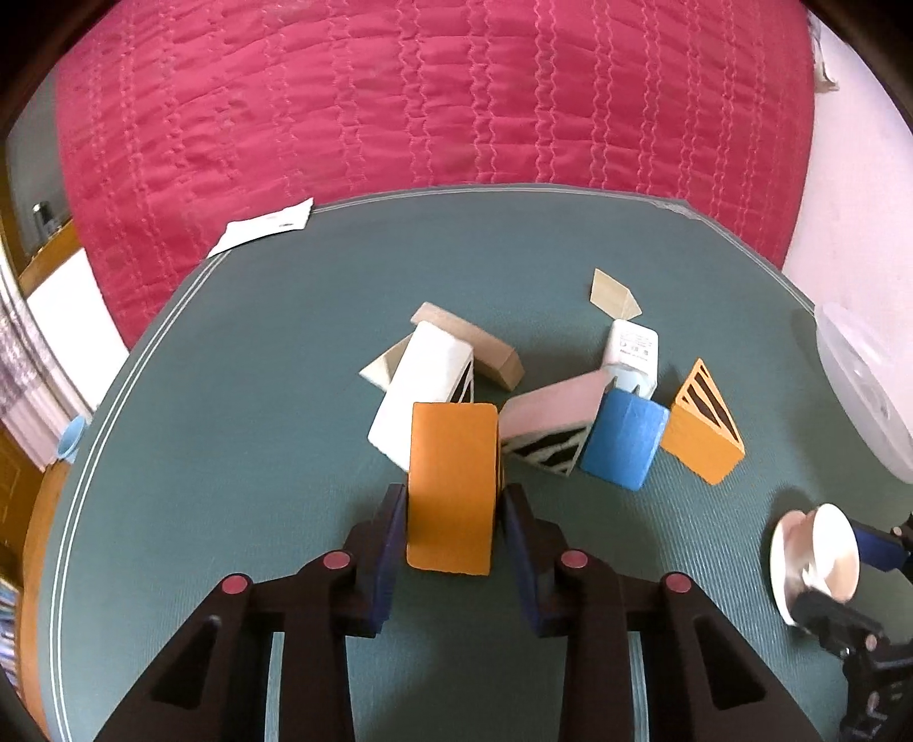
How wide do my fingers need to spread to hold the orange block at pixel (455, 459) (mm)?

30 mm.

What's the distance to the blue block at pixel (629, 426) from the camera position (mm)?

136 mm.

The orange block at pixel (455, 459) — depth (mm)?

112 mm.

